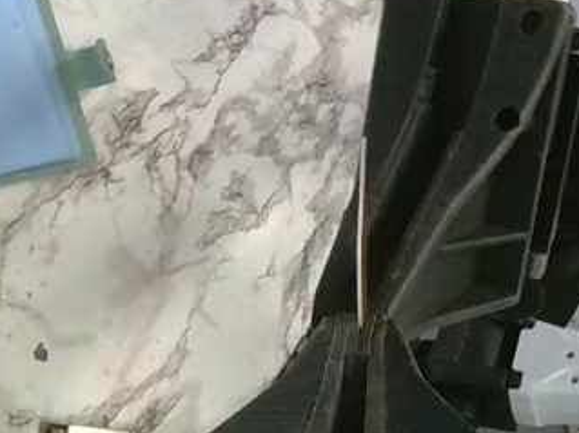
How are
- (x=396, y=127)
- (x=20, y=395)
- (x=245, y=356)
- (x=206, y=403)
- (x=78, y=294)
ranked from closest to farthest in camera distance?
1. (x=396, y=127)
2. (x=20, y=395)
3. (x=78, y=294)
4. (x=206, y=403)
5. (x=245, y=356)

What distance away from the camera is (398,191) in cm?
21.1

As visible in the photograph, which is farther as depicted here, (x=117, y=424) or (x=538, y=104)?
(x=117, y=424)

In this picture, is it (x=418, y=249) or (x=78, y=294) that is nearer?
(x=418, y=249)

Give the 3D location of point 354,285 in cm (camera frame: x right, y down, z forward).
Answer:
(1.8, 1.9, 19.1)

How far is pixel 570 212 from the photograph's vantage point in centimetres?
32.8

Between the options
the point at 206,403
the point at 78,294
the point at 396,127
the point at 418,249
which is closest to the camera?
the point at 418,249

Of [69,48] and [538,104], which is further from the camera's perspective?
[69,48]

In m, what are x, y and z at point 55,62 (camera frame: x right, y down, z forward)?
(-0.121, -0.080, 0.396)

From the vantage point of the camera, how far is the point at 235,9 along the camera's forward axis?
517 mm

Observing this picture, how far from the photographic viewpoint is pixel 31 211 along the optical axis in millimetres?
386

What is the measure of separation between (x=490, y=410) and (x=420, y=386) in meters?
0.404

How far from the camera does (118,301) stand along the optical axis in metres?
0.420

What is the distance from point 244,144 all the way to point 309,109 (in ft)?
0.272

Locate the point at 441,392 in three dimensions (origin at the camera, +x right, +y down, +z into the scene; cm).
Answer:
(10.6, 12.2, 48.1)

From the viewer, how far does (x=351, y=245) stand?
0.198 m

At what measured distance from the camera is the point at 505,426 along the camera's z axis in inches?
18.73

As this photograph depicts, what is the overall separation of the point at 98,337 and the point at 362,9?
1.266 feet

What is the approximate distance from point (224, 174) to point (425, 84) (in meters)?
0.280

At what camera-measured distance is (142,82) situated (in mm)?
449

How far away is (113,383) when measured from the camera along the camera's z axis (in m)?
0.411

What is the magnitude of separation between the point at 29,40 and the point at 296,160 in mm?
221

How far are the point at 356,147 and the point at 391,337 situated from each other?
19.60 inches
